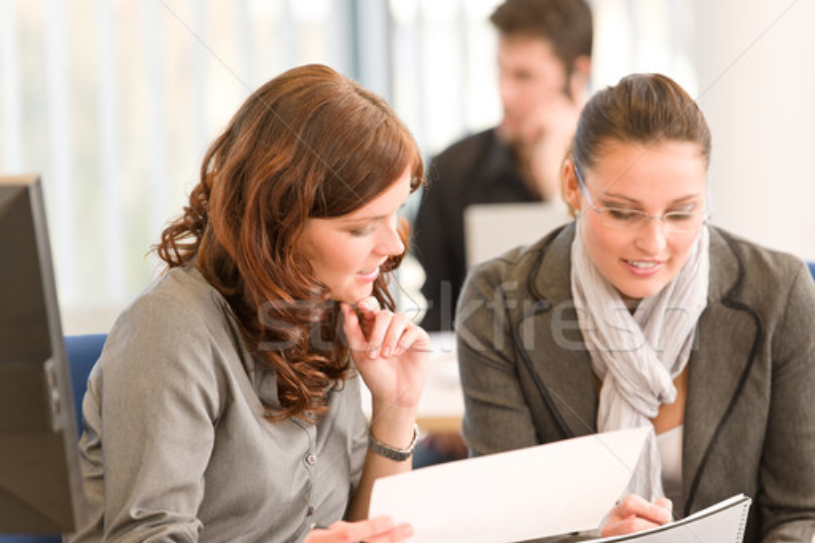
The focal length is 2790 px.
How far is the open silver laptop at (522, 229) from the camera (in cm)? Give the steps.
Edges: (464, 246), (565, 206)
True size ≈ 19.4 cm
Apparent size = sqrt((565 - 464)^2 + (246 - 206)^2) = 109 px
Distance = focal length * true size / apparent size = 2790 * 19.4 / 109 = 496.6 cm
